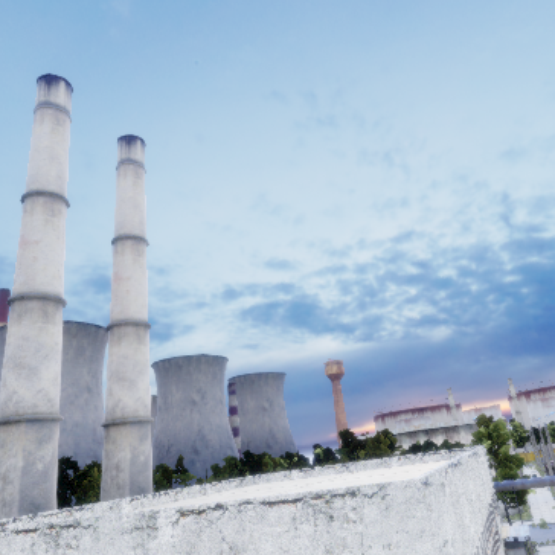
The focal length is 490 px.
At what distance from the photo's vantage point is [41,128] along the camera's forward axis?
30.7 m

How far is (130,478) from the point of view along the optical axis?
29424 mm

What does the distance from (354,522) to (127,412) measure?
2274 centimetres

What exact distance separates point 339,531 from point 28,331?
20.8 meters

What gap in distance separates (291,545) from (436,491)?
12.4 feet

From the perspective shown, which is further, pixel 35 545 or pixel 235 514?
pixel 35 545

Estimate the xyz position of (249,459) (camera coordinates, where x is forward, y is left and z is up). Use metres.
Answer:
(52.65, 2.68, -19.50)

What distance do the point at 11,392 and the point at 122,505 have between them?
8.30 meters

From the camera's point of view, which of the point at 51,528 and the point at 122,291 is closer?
the point at 51,528

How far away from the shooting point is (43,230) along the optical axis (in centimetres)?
2835

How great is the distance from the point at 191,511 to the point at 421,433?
48991 millimetres

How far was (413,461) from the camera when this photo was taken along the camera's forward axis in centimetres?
3462

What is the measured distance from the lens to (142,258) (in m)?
35.1

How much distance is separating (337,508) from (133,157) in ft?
106

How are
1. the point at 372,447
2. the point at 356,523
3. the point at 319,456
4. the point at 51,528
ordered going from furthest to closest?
the point at 319,456, the point at 372,447, the point at 51,528, the point at 356,523

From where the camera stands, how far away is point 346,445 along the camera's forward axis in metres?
42.9

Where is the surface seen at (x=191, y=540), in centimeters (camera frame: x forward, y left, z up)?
(1242, 205, -654)

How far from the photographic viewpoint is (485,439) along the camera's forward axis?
3757 centimetres

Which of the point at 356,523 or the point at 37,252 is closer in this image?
the point at 356,523

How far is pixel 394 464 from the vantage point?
3518cm

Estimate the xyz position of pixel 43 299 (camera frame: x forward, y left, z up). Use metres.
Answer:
(26.99, 12.00, -1.20)

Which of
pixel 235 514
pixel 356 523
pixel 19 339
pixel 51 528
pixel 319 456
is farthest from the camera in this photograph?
pixel 319 456

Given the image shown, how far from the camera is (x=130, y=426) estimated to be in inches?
1200
